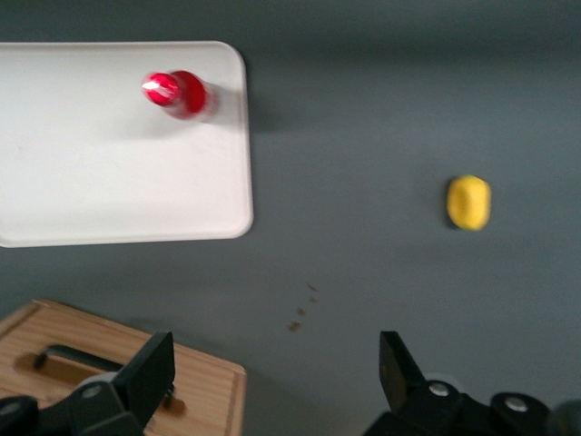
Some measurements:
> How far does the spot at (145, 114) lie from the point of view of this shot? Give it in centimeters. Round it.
Looks like 47 centimeters.
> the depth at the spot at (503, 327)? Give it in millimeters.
It's roughly 604 millimeters from the lens.
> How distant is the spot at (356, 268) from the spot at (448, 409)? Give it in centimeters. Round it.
They're about 47 centimeters apart.
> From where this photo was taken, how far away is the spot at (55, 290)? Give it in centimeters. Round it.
Close to 52 centimeters.
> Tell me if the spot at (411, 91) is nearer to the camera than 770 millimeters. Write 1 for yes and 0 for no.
1
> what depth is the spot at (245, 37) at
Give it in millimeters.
Approximately 458 millimeters.
